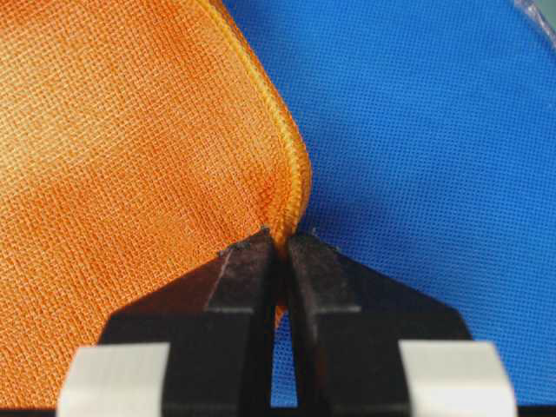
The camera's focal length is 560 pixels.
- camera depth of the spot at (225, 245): 16.5 cm
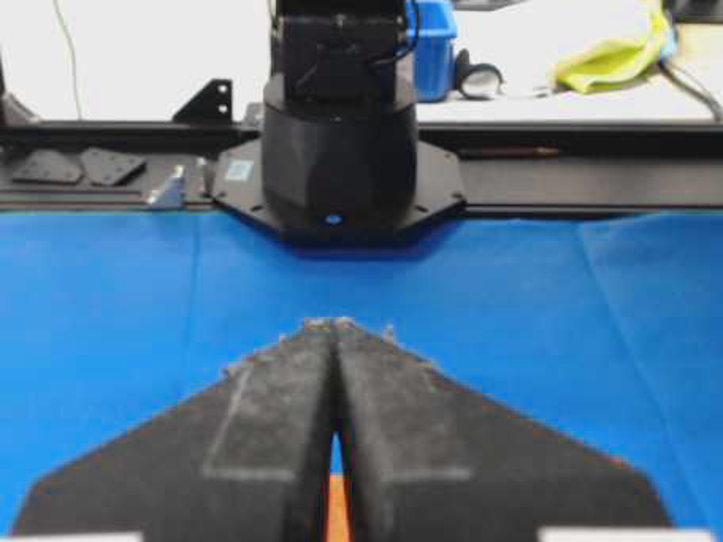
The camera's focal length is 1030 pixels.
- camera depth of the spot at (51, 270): 70.9 cm
